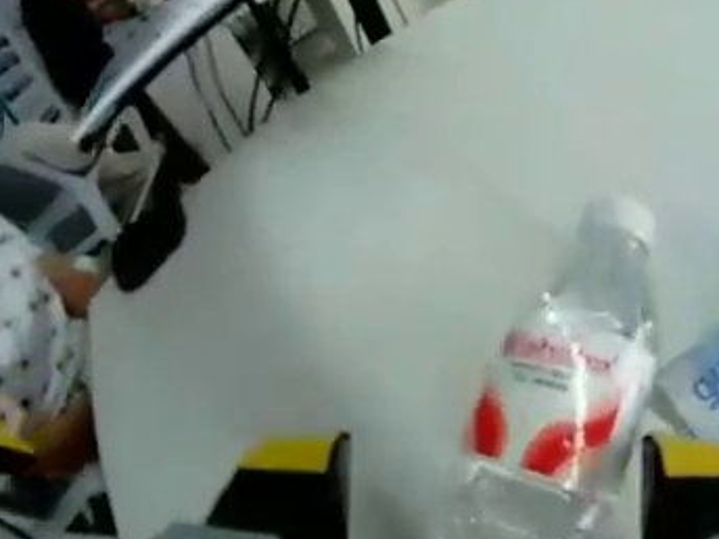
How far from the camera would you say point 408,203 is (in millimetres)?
263

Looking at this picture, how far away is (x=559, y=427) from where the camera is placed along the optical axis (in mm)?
107

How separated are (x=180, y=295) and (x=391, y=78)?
25.5 cm

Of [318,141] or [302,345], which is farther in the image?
[318,141]

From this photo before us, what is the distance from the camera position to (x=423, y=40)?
0.38m

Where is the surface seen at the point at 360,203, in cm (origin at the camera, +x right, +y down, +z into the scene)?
(0.0, -4.2, 28.4)

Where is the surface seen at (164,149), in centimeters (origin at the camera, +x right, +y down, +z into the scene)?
(-72.6, -40.1, 142.3)

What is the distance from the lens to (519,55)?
0.30m

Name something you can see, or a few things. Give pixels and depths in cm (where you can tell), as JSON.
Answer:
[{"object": "white table", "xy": [427, 157], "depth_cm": 27.9}, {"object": "clear water bottle", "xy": [548, 418]}]

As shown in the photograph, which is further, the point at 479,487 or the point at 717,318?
the point at 717,318

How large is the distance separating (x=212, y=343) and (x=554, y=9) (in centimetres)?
39.6

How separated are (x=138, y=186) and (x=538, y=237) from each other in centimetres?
143.5

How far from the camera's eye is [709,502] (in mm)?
59

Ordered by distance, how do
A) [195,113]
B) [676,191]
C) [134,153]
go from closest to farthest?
[676,191], [134,153], [195,113]

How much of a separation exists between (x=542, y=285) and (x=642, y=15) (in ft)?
0.90

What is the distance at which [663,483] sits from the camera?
0.238ft

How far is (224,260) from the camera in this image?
1.072 feet

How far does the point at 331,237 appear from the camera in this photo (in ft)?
0.92
